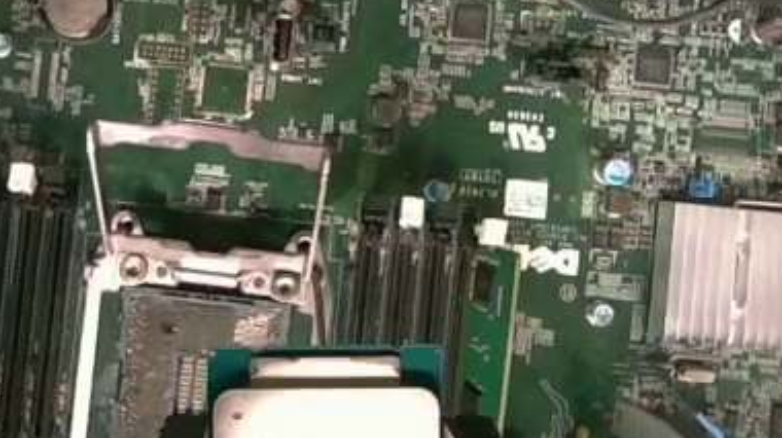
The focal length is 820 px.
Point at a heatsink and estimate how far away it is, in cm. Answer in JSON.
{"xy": [733, 278], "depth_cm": 24.0}
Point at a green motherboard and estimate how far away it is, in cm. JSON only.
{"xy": [534, 155], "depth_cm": 25.4}
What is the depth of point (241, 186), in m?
0.255
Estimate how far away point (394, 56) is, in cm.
25.6
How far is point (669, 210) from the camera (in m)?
0.244
